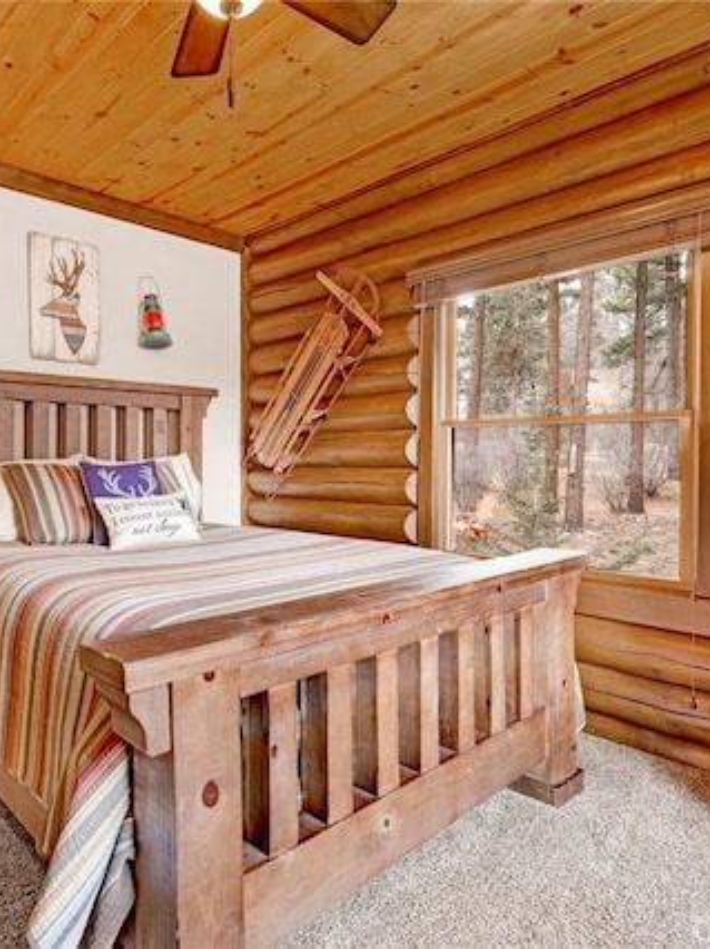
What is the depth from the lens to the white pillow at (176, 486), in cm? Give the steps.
Edges: (169, 455), (199, 525)
Physical size parallel to the image plane ≈ 39.9 cm
Apparent size = √((199 − 169)² + (525 − 455)²) = 76 px
Focal length ≈ 650 px
Depth = focal length × physical size / apparent size = 650 × 39.9 / 76 = 341.2 cm
